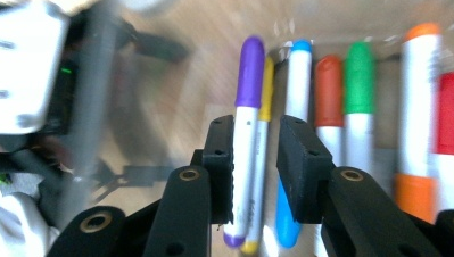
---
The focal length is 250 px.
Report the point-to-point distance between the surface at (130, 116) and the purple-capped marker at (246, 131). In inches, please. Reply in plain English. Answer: Measured in 3D, the distance from the surface at (130, 116) to the purple-capped marker at (246, 131) is 5.1 inches.
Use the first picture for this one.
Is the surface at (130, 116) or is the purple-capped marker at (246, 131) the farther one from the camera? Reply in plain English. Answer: Checking the surface at (130, 116) against the purple-capped marker at (246, 131), the farther from the camera turns out to be the surface at (130, 116).
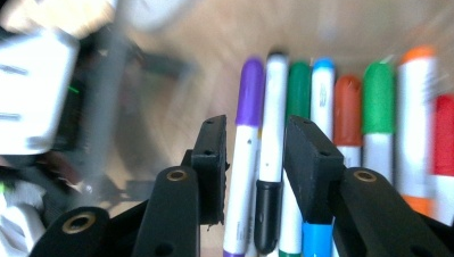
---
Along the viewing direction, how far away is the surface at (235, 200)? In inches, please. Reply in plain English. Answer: From the lens, the surface at (235, 200) is about 6.2 inches away.
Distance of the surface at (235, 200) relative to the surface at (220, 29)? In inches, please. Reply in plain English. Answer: Straight-line distance, the surface at (220, 29) to the surface at (235, 200): 5.8 inches.
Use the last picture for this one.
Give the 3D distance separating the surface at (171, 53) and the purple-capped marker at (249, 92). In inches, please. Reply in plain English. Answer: Going straight from the surface at (171, 53) to the purple-capped marker at (249, 92) covers 4.3 inches.
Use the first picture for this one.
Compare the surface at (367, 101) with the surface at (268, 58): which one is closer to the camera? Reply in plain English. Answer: For the surface at (367, 101) versus the surface at (268, 58), closer to the camera is the surface at (367, 101).
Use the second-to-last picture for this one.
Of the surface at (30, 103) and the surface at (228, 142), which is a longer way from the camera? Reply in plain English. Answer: Of the pair the surface at (30, 103) and the surface at (228, 142), the one farther out is the surface at (30, 103).
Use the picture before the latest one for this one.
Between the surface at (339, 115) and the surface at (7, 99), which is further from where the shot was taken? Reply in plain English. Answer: Between the surface at (7, 99) and the surface at (339, 115), the more distant from the lens is the surface at (339, 115).
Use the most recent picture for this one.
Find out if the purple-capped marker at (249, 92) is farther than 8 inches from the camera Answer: No
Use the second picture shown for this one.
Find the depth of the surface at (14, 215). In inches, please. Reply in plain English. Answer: The surface at (14, 215) has a depth from the camera of 11.6 inches.
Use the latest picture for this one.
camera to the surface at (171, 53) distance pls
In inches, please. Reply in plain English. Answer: The image puts the surface at (171, 53) at a depth of 9.2 inches.
